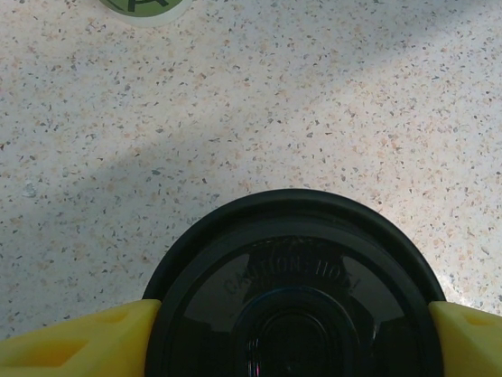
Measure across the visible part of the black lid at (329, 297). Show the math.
Physical span: about 7.4 cm
Endpoints: (161, 299), (443, 297)
Apparent span = sqrt((443 - 161)^2 + (299 - 297)^2) = 282 px
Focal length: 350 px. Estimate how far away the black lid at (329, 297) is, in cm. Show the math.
Distance = focal length * physical span / apparent span = 350 * 7.4 / 282 = 9.2 cm
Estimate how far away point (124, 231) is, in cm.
20.4
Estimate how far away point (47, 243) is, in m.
0.200
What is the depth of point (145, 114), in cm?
21.7
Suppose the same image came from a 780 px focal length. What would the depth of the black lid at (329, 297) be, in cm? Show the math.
Distance = focal length * physical span / apparent span = 780 * 7.4 / 282 = 20.5 cm
